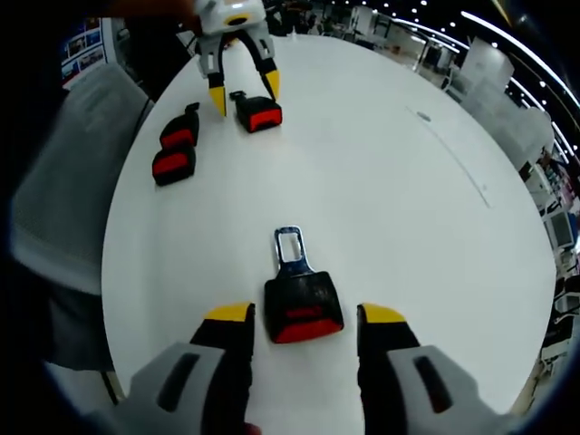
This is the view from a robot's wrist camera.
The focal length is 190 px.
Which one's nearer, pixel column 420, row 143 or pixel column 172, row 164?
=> pixel column 172, row 164
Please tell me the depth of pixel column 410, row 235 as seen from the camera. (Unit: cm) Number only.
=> 17.6
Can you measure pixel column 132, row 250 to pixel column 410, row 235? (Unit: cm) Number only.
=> 29.2
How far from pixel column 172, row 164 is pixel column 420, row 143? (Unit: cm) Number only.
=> 37.1
